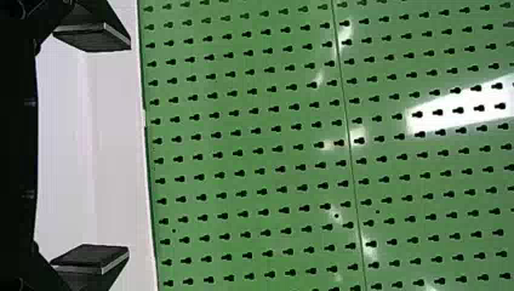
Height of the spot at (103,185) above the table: 17.9 cm.
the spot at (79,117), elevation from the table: 22.9 cm.
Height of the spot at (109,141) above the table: 15.3 cm.
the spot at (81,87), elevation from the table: 22.1 cm.
